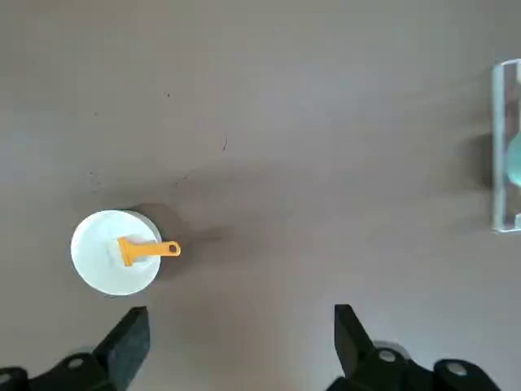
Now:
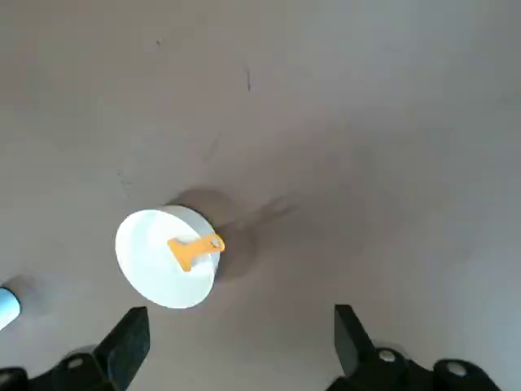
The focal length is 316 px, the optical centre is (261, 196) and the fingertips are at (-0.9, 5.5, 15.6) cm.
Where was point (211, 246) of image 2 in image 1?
[166, 250]
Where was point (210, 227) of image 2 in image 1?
[160, 236]
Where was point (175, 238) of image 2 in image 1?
[126, 237]
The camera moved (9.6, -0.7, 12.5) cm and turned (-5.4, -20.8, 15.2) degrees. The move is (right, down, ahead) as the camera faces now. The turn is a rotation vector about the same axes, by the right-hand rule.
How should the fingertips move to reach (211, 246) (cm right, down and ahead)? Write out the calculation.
Same point in image 1: (166, 250)
Lens distortion: small
Corrected for the turn = (166, 250) rotated by (5.4, 20.8, -15.2) degrees = (295, 226)
Shift in x = 295 − 211 = 84 px
Pixels from centre = 295 − 261 = 34 px
Depth = (focal length × move right − pixels from centre × move ahead) ÷ shift = (316 × 9.6 − 34 × 12.5) ÷ 84 = (3033.6 − 425) ÷ 84 = 2608.6 ÷ 84 = 31.1 cm
Right of the camera = (x − centre x) × depth ÷ focal length = (211 − 261) × 31.1 ÷ 316 = -4.9 cm
Down from the camera = (y − centre y) × depth ÷ focal length = (246 − 196) × 31.1 ÷ 316 = 4.9 cm
From the fingertips = (right, down, depth) − fingertips = (-4.9, 4.9, 31.1) − (-0.9, 5.5, 15.6) = (-4.0, -0.6, 15.5) cm
Between the fingers? no
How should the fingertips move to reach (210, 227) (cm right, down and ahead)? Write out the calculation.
Same point in image 1: (160, 236)
Lens distortion: small
Corrected for the turn = (160, 236) rotated by (5.4, 20.8, -15.2) degrees = (286, 214)
Shift in x = 286 − 210 = 76 px
Pixels from centre = 286 − 261 = 25 px
Depth = (focal length × move right − pixels from centre × move ahead) ÷ shift = (316 × 9.6 − 25 × 12.5) ÷ 76 = (3033.6 − 312.5) ÷ 76 = 2721.1 ÷ 76 = 35.8 cm
Right of the camera = (x − centre x) × depth ÷ focal length = (210 − 261) × 35.8 ÷ 316 = -5.8 cm
Down from the camera = (y − centre y) × depth ÷ focal length = (227 − 196) × 35.8 ÷ 316 = 3.5 cm
From the fingertips = (right, down, depth) − fingertips = (-5.8, 3.5, 35.8) − (-0.9, 5.5, 15.6) = (-4.9, -2.0, 20.2) cm
Between the fingers? no
